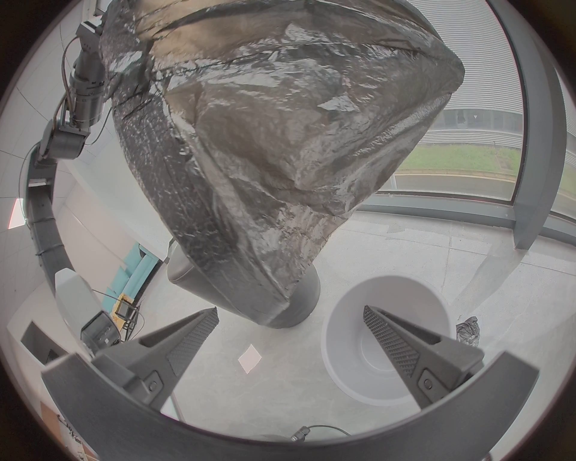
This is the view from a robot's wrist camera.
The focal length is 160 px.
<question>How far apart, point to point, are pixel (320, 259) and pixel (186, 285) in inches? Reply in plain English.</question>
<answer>Around 20.6 inches, point to point.</answer>
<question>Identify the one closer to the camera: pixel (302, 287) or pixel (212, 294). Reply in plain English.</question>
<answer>That's pixel (212, 294).</answer>
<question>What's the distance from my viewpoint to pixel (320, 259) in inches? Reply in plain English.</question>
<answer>26.3 inches.</answer>
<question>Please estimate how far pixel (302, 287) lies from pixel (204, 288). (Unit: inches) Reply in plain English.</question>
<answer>About 10.6 inches, straight-line.</answer>
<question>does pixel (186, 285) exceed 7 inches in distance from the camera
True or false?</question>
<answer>true</answer>
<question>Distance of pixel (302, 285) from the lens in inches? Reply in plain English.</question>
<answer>17.5 inches, roughly.</answer>
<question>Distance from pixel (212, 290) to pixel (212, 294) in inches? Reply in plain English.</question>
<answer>Just about 0.8 inches.</answer>
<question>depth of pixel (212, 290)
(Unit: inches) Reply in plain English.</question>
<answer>Roughly 12.1 inches.</answer>
